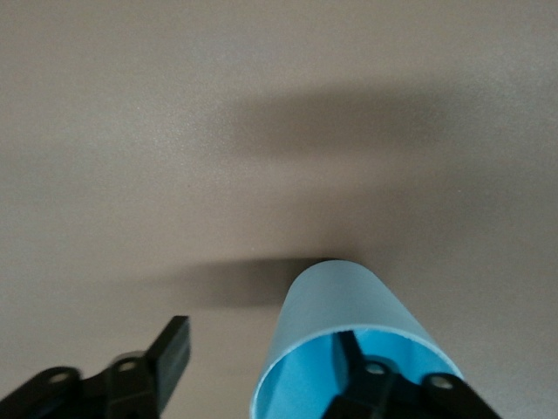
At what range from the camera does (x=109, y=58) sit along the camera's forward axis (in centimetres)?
17.2

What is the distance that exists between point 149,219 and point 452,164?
0.167 metres

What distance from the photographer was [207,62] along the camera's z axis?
170 millimetres

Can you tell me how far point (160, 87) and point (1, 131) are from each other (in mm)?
93

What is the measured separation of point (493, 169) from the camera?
0.175 meters

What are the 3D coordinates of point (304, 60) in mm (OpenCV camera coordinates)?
(11, -76, 168)

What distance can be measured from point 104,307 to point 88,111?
11.6 cm

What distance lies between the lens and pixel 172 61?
171 millimetres

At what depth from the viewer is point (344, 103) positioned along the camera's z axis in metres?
0.171

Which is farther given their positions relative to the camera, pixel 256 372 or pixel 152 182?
pixel 256 372

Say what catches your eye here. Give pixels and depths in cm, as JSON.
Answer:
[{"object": "blue cup", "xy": [340, 301], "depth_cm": 12.6}]

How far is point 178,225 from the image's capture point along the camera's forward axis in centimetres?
19.1

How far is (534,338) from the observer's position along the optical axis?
0.645 feet

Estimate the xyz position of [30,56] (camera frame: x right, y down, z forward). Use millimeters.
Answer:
(-130, -81, 174)

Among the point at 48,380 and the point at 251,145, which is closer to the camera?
the point at 48,380

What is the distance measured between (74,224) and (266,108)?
129 mm

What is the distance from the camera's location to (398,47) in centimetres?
16.4

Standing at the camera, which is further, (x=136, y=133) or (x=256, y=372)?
(x=256, y=372)
